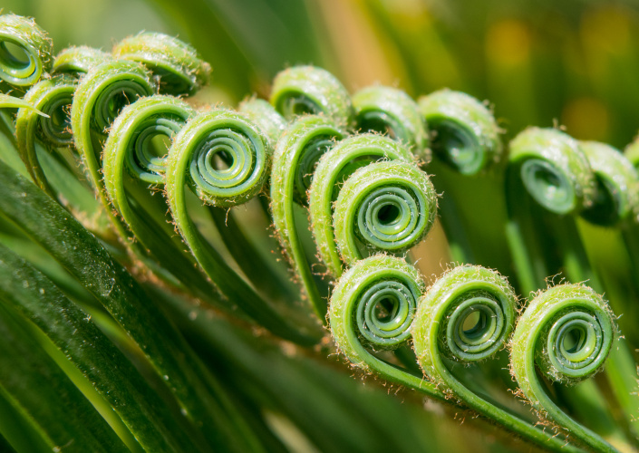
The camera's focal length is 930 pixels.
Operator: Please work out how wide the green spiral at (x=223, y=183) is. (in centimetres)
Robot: 1
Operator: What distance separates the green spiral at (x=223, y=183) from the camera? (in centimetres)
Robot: 11
